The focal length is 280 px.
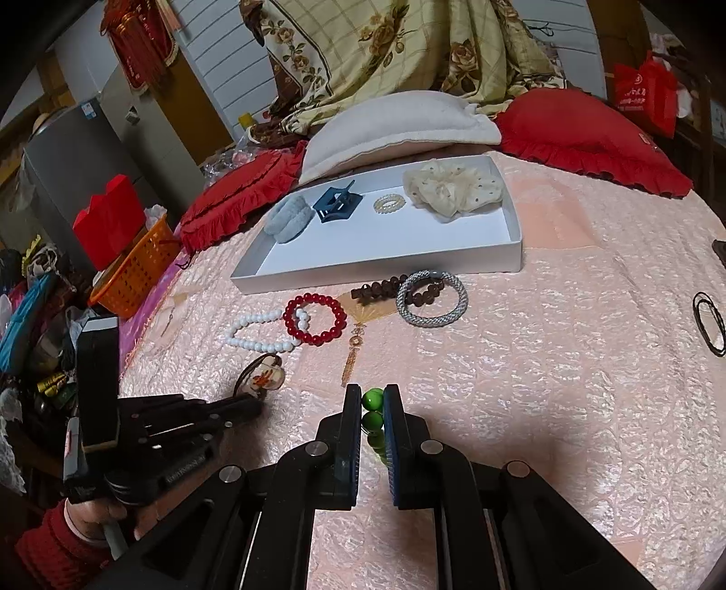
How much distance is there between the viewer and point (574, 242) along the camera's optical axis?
213 millimetres

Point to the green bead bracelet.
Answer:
(374, 405)

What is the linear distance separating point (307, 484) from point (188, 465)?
0.121m

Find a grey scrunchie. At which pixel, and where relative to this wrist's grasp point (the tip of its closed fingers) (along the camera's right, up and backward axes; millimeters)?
(290,220), offset (-110, 186, -250)

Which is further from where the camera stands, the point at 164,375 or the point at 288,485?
the point at 164,375

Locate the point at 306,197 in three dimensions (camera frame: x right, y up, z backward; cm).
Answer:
(-10.0, 21.2, -43.3)

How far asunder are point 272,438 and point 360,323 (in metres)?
0.126

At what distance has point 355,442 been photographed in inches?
3.24

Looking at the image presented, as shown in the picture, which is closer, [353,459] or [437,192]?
[353,459]

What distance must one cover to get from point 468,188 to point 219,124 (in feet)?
4.665

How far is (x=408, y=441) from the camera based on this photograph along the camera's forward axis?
0.082 m

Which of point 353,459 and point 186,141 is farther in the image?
point 186,141

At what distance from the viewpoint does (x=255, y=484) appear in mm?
66

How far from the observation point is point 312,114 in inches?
29.64

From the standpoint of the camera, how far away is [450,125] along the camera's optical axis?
35.3cm

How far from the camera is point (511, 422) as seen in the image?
6.03 inches

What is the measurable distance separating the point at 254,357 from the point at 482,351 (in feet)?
0.706

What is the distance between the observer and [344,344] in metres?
0.242

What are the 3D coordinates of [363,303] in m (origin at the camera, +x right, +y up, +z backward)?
(-0.002, 0.018, -0.264)
